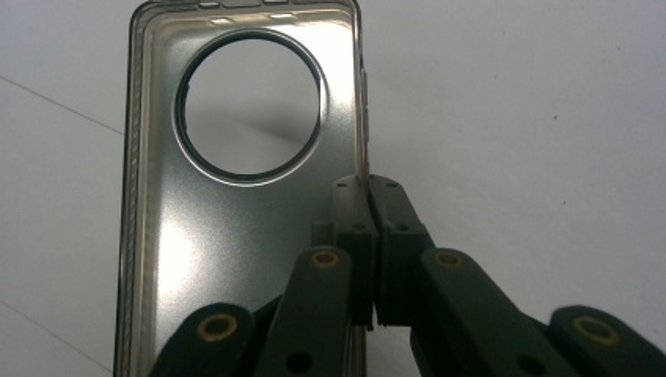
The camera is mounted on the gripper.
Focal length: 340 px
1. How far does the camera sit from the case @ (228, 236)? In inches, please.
4
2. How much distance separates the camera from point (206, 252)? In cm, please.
10
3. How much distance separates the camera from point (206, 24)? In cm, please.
11
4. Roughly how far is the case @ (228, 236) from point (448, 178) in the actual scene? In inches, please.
4
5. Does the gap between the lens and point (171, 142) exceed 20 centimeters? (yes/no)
no
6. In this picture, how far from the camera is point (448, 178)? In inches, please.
6
